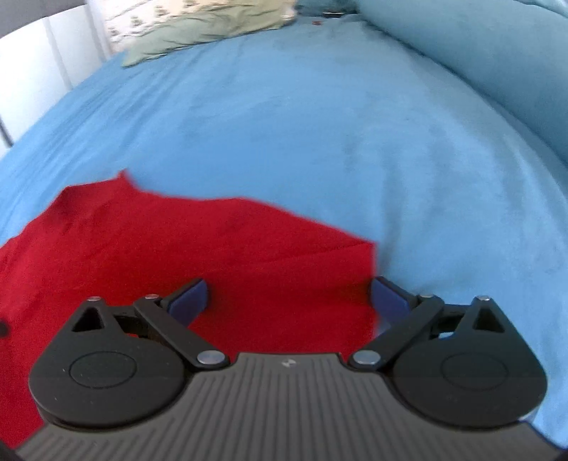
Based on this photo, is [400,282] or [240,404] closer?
[240,404]

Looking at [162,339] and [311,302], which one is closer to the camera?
[162,339]

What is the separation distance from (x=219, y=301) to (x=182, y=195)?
0.387 ft

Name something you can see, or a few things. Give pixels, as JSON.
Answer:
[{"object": "sweater", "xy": [177, 248]}]

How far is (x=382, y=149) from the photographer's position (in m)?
0.218

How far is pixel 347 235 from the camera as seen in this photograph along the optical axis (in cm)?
15.4

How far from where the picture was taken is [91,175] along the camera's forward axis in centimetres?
27.2

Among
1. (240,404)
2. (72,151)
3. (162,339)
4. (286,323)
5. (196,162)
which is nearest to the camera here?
(240,404)

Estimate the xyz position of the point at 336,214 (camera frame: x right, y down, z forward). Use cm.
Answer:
(3.2, -0.9, 17.5)

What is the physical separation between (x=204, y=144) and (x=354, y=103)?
18.3 cm

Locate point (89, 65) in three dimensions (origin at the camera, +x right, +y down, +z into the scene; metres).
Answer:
(-1.037, -0.850, 0.887)

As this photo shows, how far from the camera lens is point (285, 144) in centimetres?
24.2

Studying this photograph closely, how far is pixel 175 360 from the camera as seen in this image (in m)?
0.055

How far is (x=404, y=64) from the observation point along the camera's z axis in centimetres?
39.2

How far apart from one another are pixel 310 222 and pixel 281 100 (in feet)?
0.732

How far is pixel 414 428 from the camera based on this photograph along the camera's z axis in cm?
3.5

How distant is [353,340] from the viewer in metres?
0.113

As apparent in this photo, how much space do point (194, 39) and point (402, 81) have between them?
71.5cm
